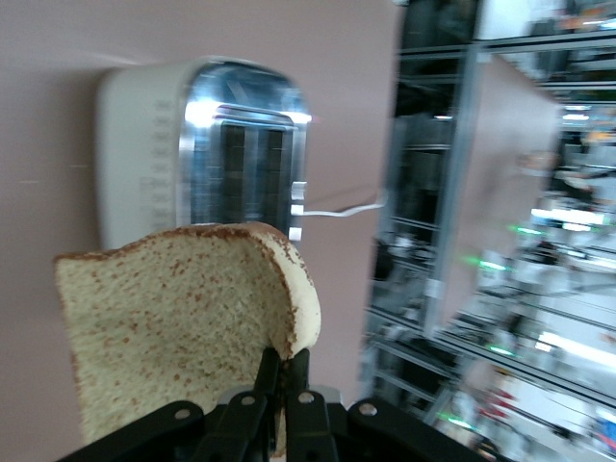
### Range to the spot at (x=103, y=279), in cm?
Its depth is about 17 cm.

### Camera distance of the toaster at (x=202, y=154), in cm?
About 31 cm.

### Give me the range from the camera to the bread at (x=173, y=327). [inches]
6 in from the camera.

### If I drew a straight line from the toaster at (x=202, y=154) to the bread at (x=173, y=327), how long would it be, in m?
~0.19 m

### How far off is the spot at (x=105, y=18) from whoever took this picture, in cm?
38 cm or so.

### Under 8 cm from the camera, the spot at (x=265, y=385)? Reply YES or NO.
NO

